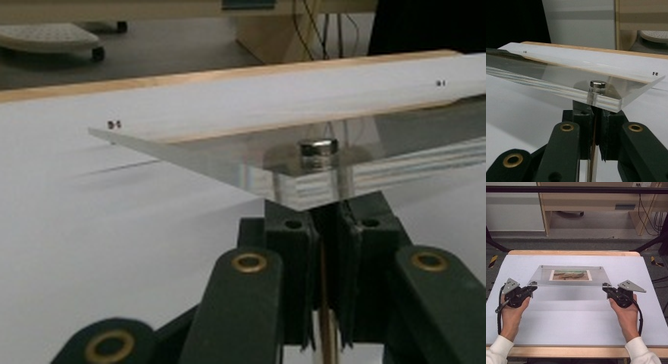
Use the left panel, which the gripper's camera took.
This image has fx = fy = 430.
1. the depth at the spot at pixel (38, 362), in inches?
7.5 in
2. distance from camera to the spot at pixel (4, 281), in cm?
22.3 cm
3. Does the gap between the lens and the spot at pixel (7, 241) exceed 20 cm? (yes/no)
Yes
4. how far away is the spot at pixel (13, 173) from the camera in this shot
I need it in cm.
28.8 cm
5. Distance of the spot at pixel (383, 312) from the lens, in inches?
3.1 in
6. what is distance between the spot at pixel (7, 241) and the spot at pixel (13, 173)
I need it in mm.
63 mm
